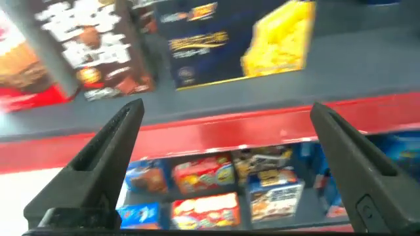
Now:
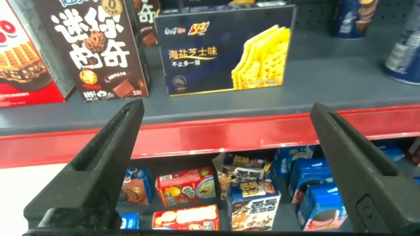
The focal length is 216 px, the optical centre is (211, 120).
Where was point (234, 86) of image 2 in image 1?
[246, 74]
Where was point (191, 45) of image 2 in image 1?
[196, 32]
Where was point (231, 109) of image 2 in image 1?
[245, 102]
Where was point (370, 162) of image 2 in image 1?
on the gripper
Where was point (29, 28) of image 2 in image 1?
[22, 27]
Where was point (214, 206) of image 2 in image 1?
[233, 194]
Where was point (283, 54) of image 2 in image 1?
[302, 33]
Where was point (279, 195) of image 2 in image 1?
[301, 183]
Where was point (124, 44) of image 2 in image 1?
[123, 36]
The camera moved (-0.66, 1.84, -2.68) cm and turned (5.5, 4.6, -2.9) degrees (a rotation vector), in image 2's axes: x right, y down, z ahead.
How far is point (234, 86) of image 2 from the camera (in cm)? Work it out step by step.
Same point in image 1: (246, 74)
Lens distortion: small
Without the rotation = (246, 74) rotated by (-5.5, -4.6, 2.9) degrees = (230, 97)
Parallax in y = 97 - 86 = 11 px
Pixels from centre = 97 - 120 = -23 px
Depth = (focal length * move down - pixels from centre * move ahead) / parallax = (216 * 1.84 - (-23) * (-2.68)) / 11 = (397.44 - 61.64) / 11 = 335.8 / 11 = 30.5 cm
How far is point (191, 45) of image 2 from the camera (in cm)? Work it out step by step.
Same point in image 1: (196, 32)
Lens distortion: small
Without the rotation = (196, 32) rotated by (-5.5, -4.6, 2.9) degrees = (183, 54)
Parallax in y = 54 - 45 = 9 px, too small to triangulate
Estimated depth: about 26.1 cm
